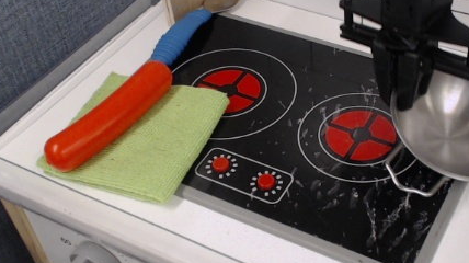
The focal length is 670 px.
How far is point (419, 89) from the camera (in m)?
0.441
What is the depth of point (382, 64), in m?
0.444
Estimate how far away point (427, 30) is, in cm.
41.6
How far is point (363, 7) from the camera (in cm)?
44.0
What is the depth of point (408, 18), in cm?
41.2
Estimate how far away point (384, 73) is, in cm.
44.9
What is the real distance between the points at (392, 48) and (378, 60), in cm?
1.3
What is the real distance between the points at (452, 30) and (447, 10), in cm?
2.3
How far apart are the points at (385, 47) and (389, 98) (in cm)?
4.4
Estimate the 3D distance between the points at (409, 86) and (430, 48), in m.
0.030
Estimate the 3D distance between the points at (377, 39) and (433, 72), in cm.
4.8
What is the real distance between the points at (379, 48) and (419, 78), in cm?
3.2
